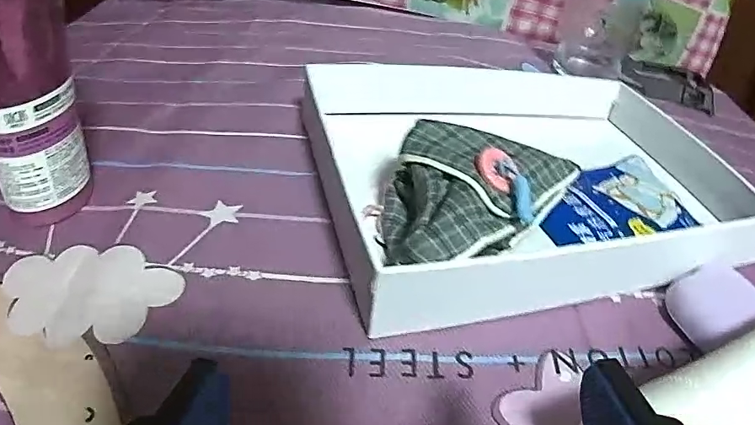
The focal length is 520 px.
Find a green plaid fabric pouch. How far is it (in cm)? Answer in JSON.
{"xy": [442, 212], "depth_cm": 21.5}
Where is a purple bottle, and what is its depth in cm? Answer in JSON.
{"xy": [12, 2], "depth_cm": 16.2}
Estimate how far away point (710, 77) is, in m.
0.619
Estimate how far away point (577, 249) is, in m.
0.210
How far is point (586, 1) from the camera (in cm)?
44.5
